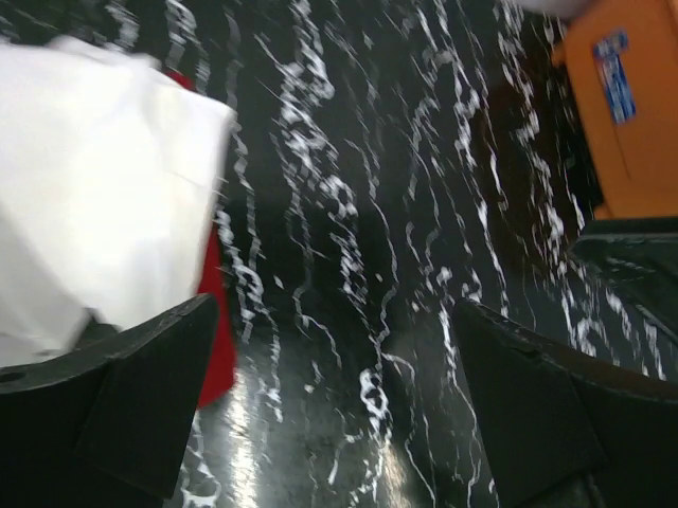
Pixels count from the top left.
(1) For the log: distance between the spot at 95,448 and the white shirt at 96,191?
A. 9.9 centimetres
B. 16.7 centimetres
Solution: B
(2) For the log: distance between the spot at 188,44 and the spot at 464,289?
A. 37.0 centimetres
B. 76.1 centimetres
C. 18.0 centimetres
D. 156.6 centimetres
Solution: A
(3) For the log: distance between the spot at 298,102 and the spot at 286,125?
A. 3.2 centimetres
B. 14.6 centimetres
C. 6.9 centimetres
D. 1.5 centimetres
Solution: A
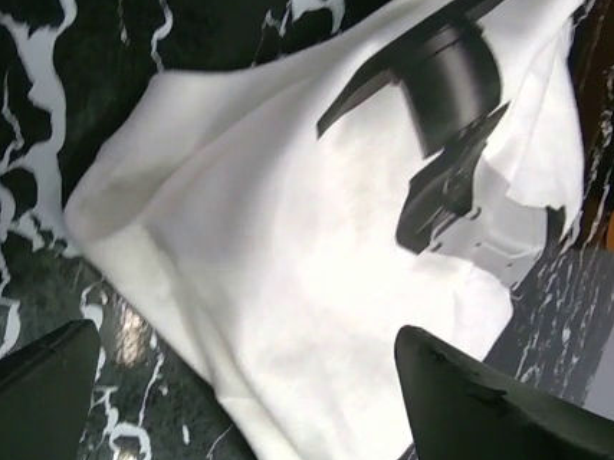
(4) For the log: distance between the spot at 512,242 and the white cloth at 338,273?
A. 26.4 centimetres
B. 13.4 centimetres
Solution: B
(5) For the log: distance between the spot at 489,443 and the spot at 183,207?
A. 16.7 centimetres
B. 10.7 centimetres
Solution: B
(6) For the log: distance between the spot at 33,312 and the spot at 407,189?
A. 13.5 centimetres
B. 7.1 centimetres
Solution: A
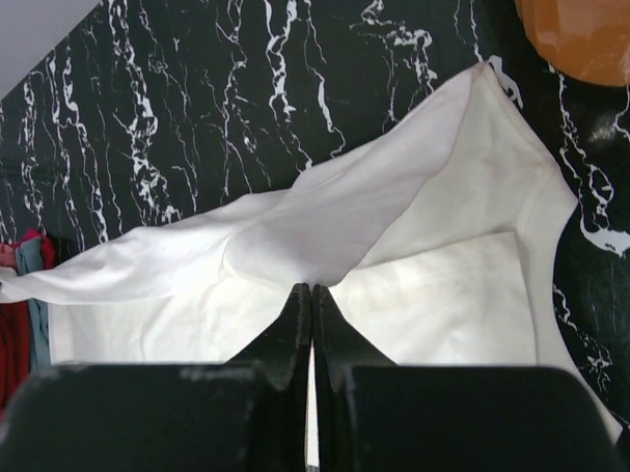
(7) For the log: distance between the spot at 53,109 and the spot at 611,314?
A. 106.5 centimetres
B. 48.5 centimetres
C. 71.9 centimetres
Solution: C
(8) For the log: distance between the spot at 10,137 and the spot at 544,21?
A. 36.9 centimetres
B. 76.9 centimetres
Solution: B
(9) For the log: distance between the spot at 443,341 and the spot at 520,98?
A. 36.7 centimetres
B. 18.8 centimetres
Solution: B
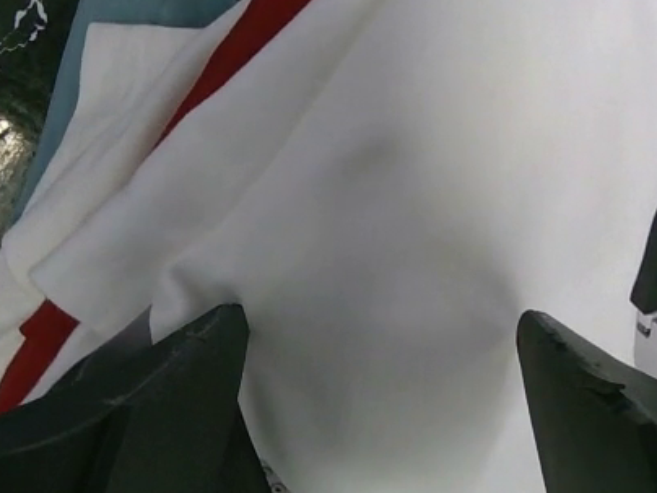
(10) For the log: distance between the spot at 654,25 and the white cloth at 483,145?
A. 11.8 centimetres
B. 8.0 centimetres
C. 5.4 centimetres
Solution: C
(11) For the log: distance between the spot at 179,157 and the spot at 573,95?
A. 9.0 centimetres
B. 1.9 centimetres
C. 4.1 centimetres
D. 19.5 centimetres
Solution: A
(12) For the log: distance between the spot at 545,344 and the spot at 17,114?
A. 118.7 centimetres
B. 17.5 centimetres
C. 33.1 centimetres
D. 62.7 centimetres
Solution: B
